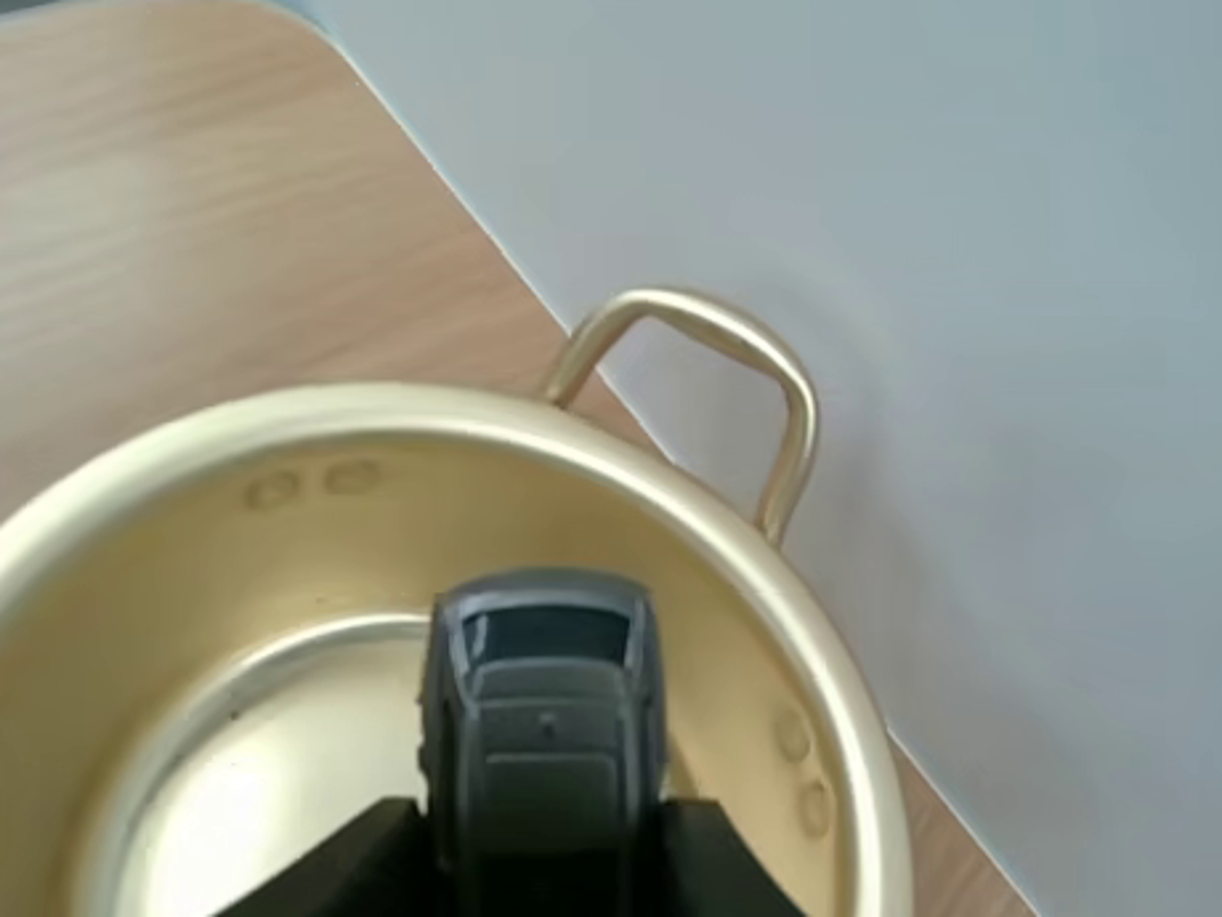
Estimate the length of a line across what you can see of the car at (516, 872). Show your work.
True size ≈ 2.2 cm
Opposite edges: (438, 874), (638, 869)
Apparent size = √((638 − 438)² + (874 − 869)²) = 200 px
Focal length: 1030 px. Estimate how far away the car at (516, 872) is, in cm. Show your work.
Distance from the camera = focal length × true size / apparent size = 1030 × 2.2 / 200 = 11.3 cm
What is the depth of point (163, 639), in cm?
19.6
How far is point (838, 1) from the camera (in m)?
0.171
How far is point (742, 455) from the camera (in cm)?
26.0
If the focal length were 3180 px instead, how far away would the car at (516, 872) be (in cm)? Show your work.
Distance from the camera = focal length × true size / apparent size = 3180 × 2.2 / 200 = 35.0 cm
